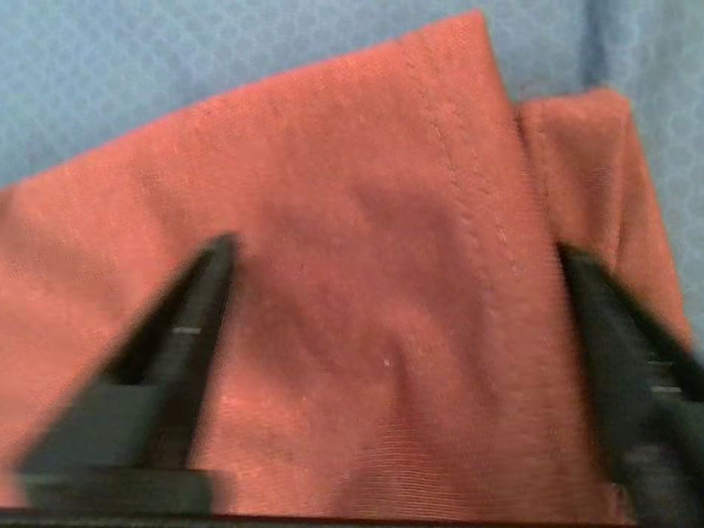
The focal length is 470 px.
Input: What is the range offset of the spot at (81, 261) behind the spot at (496, 83)?
a. 0.026 m b. 0.039 m
Output: a
Input: What is the range offset of the spot at (54, 152) behind the spot at (348, 378)?
a. 0.034 m b. 0.053 m
Output: b
Input: Taking 0.2 m as the threshold, is the spot at (662, 138) beyond it from the camera?
a. Yes b. No
Output: b
Input: Range to the spot at (83, 344)?
a. 0.135 m b. 0.094 m c. 0.065 m
Output: a
Input: Checking: how far is the spot at (376, 127) from my camera right now?
a. 0.256 m b. 0.055 m c. 0.025 m d. 0.119 m
Output: d
